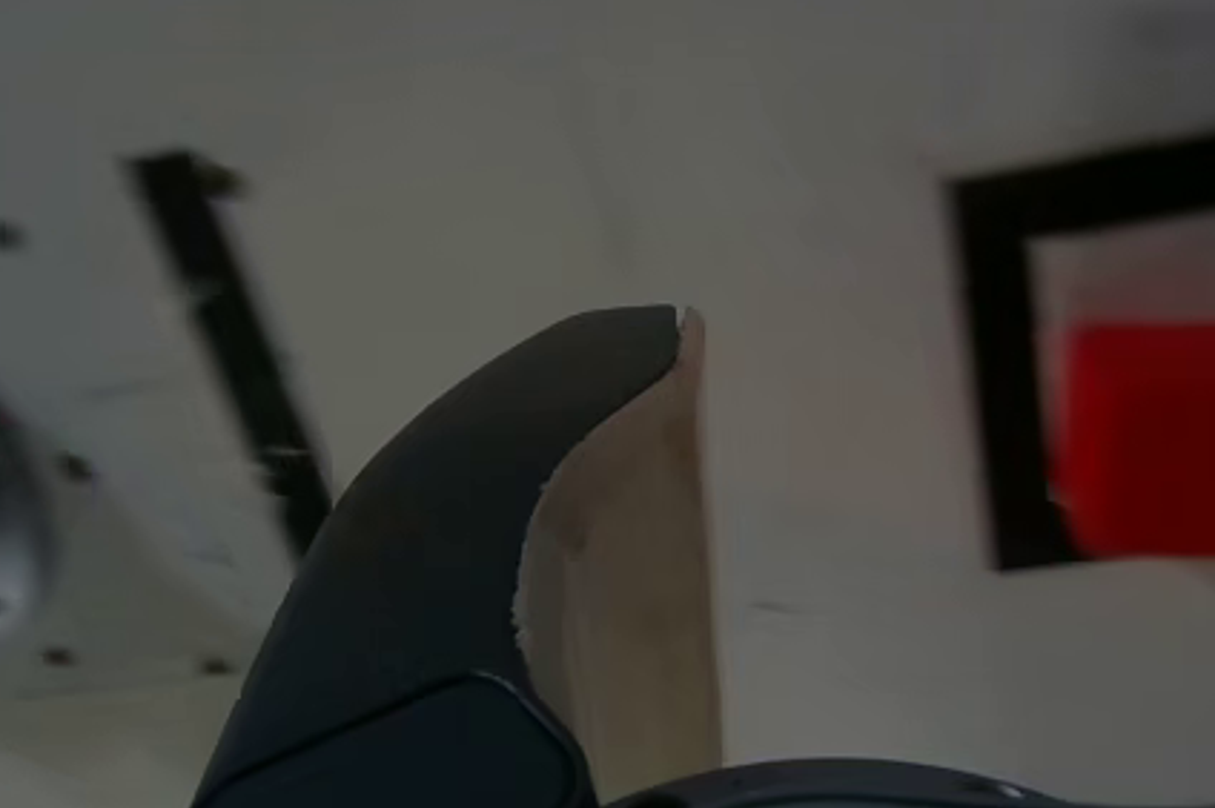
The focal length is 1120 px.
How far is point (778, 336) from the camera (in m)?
0.27
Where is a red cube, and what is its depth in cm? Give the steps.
Pixel: (1179, 411)
Edges: (1182, 325), (1182, 554)
Apparent size = 554 - 325 = 229 px
True size ≈ 5.2 cm
Distance from the camera = focal length · true size / apparent size = 1120 · 5.2 / 229 = 25.4 cm
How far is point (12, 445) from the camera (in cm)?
30.8
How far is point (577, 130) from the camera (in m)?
0.26
